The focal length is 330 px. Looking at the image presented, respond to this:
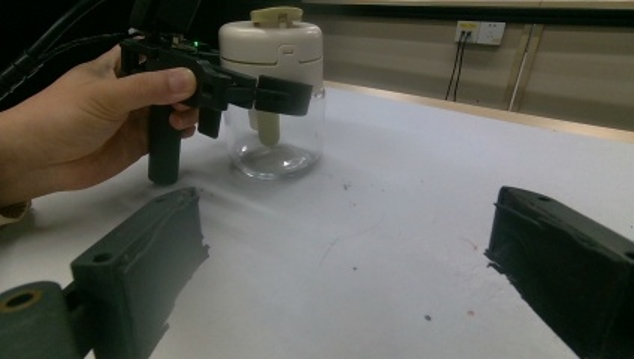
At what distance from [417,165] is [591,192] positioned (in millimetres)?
129

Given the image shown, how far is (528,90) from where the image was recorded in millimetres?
1271

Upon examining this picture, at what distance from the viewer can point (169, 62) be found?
199 millimetres

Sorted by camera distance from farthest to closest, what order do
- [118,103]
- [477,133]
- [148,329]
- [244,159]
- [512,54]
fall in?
[512,54] > [477,133] > [244,159] > [118,103] > [148,329]

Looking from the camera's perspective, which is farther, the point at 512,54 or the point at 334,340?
the point at 512,54

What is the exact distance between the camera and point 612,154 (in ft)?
0.961

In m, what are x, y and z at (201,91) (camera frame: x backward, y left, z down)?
(-0.196, 0.070, -0.053)

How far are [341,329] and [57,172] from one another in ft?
0.677

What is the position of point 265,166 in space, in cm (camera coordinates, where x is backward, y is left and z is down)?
(-26.8, 4.2, -1.0)

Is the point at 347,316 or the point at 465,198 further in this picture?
the point at 465,198

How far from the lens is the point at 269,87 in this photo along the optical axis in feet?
0.715

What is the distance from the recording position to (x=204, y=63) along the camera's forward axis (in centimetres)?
19.4

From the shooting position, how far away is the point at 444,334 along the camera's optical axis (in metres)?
0.151

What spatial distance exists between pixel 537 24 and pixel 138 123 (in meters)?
1.406

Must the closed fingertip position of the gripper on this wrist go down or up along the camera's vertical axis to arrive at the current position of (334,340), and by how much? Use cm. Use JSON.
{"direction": "down", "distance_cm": 6.8}

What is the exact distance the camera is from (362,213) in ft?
0.761

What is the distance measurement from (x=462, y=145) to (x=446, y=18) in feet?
2.841

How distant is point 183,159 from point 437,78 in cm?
135.7

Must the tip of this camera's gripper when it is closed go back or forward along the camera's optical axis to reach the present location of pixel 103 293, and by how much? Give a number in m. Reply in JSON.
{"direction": "back", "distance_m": 0.054}

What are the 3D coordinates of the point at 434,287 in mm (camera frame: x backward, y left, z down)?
(-174, -63, 58)

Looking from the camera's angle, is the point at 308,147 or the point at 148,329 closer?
the point at 148,329

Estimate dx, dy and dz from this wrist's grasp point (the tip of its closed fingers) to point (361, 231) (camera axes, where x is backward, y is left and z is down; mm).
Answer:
(-103, -21, 28)

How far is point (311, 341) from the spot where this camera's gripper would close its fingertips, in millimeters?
79

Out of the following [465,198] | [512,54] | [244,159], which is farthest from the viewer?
[512,54]

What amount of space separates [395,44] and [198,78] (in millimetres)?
1430

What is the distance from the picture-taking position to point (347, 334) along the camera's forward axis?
153mm

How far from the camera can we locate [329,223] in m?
0.222
